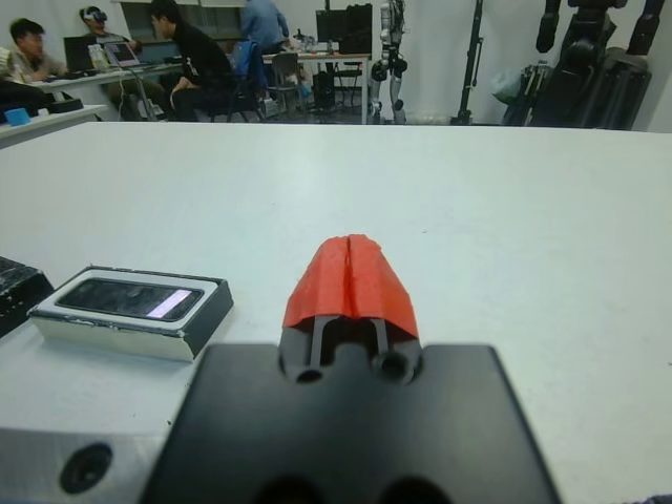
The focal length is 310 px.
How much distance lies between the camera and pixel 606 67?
169.6 centimetres

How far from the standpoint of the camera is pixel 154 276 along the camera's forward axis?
20.0cm

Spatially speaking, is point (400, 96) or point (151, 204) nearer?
point (151, 204)

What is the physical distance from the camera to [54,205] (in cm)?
36.1

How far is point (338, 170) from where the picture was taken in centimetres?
40.9

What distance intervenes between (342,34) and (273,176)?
8.708ft

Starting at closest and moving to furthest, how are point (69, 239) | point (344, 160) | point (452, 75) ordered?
point (69, 239) → point (344, 160) → point (452, 75)

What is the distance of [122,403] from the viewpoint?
151 millimetres

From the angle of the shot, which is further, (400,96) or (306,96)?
(306,96)

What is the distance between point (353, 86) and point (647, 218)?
11.144 ft

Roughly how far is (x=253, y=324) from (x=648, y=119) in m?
2.379

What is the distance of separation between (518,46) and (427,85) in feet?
1.987

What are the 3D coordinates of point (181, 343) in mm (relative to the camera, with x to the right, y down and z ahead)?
(-86, 37, 163)

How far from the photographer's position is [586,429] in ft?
0.426

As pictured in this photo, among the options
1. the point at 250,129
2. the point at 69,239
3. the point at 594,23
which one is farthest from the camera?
the point at 594,23

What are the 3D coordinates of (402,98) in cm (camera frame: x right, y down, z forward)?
(43.6, -134.1, 241.5)

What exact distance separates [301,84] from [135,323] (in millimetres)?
3456

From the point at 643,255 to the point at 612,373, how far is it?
14.0 cm

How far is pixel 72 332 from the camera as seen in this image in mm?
176

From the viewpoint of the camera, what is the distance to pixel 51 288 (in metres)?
0.214

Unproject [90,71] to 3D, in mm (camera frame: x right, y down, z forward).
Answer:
(-1714, -1344, 2052)

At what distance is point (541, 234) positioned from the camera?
0.865 ft

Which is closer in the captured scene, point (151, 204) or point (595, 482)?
point (595, 482)
